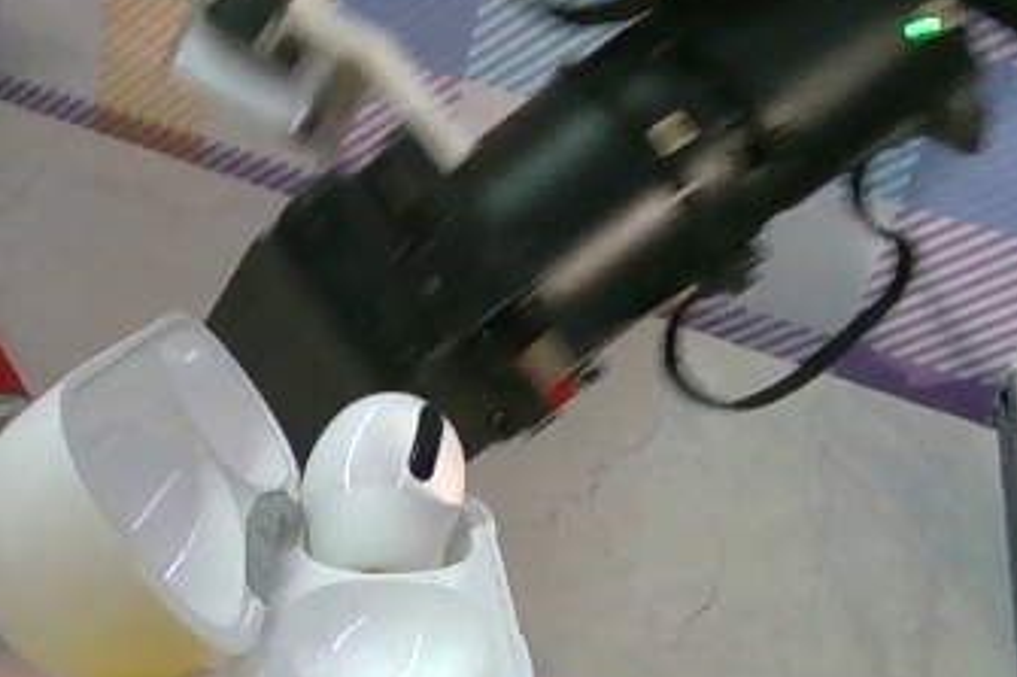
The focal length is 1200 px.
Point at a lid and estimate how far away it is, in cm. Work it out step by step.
Position in the image: (104, 517)
Edges: (55, 388), (216, 660)
Size in the image = √((216 − 55)² + (660 − 388)²) = 316 px
Real size ≈ 1.9 cm
Distance from the camera = focal length × real size ÷ size in the image = 1200 × 1.9 ÷ 316 = 7.2 cm
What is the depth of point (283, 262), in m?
0.23
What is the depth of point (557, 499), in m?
0.50
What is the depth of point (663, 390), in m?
0.59
